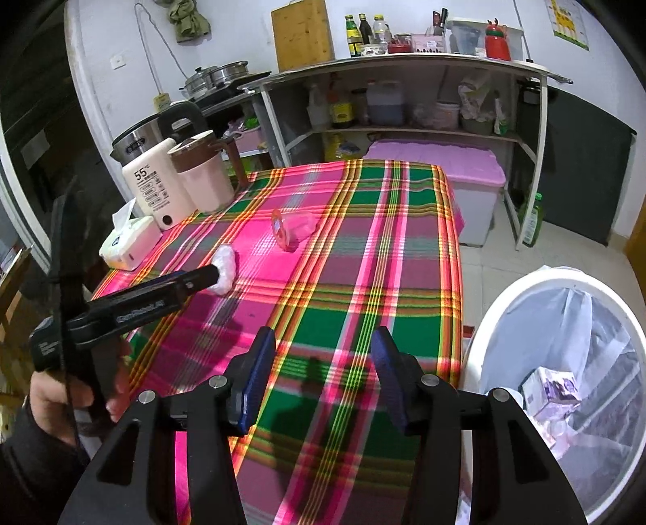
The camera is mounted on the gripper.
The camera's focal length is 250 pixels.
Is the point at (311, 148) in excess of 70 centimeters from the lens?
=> yes
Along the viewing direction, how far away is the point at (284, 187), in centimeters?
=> The depth is 39.5 centimeters.
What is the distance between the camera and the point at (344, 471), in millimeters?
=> Roughly 115 millimeters.
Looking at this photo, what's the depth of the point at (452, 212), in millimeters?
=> Roughly 268 millimeters from the viewpoint.
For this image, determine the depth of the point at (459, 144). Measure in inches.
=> Approximately 32.7 inches.
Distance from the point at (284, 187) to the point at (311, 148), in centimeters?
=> I get 90.6 centimeters.
